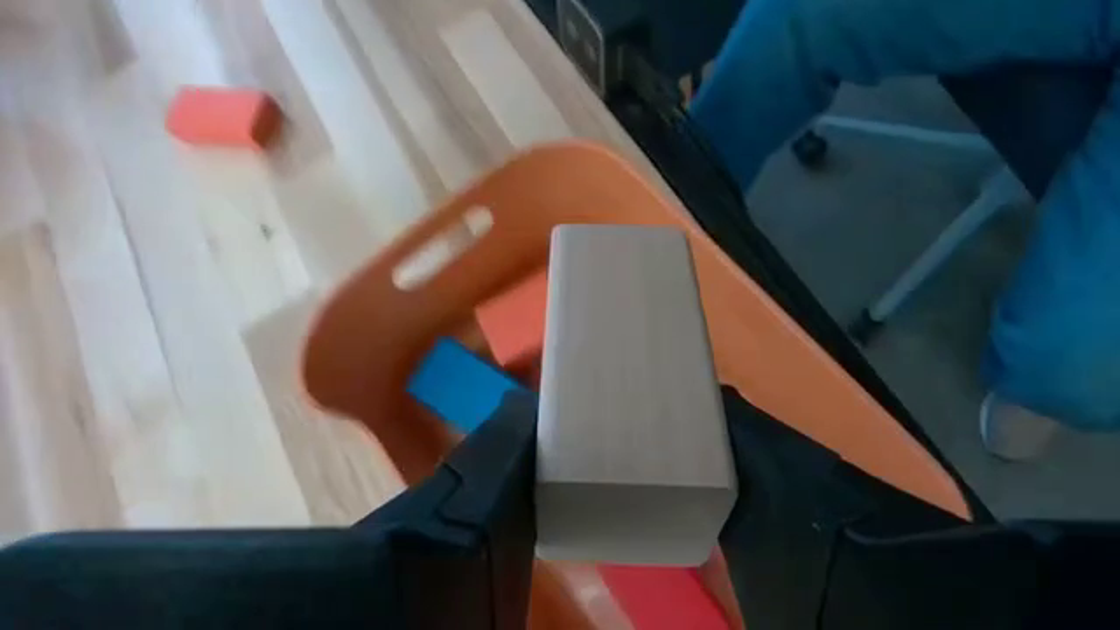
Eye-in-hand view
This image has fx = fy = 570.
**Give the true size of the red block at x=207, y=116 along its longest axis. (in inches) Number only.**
2.5

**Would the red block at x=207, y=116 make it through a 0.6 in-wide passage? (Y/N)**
N

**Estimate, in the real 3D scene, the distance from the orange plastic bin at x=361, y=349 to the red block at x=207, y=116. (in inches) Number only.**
8.3

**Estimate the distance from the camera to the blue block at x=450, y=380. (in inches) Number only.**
9.5

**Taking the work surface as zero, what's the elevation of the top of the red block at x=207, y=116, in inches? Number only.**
0.6

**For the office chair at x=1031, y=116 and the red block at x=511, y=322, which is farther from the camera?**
office chair

